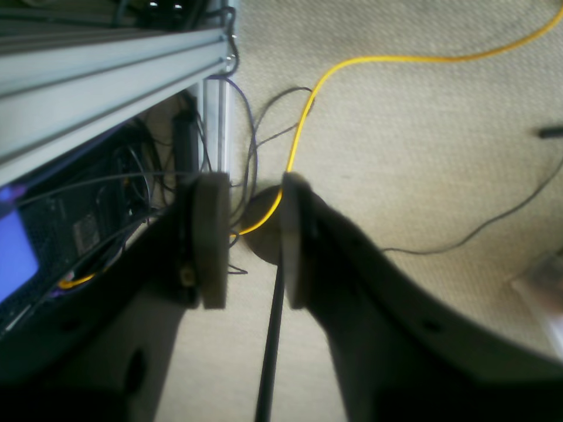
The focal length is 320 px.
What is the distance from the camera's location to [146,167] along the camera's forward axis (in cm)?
76.9

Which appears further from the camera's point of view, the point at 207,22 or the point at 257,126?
the point at 257,126

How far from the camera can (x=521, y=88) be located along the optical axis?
2.155 ft

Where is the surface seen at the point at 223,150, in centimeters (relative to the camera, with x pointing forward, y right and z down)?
(75.3, -14.0, -14.4)

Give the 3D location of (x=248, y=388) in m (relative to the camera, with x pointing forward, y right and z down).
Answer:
(1.220, -0.127, 0.681)

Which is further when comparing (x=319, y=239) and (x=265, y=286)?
(x=265, y=286)

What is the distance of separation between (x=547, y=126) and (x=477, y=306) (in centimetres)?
50.3

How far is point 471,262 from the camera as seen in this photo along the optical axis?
870 millimetres

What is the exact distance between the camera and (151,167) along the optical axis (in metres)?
0.781

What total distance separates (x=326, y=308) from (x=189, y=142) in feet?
2.266

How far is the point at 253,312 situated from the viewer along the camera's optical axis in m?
1.018

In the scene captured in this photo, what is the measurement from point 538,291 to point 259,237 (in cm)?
67.4

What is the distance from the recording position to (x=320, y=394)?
3.854 feet

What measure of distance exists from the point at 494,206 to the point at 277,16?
25.08 inches

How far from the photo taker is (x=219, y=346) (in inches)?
44.07

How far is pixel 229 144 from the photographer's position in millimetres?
777

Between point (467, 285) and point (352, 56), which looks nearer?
point (352, 56)
